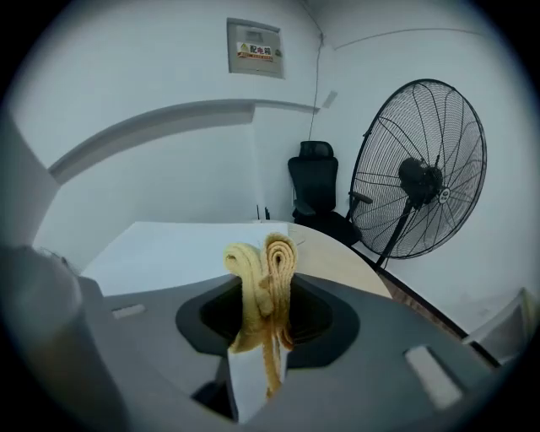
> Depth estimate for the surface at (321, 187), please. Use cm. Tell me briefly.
119.1cm.
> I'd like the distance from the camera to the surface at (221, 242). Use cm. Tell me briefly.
Roughly 21.5cm.
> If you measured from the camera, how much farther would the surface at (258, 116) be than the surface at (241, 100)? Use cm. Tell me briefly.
Around 13.1cm, I think.
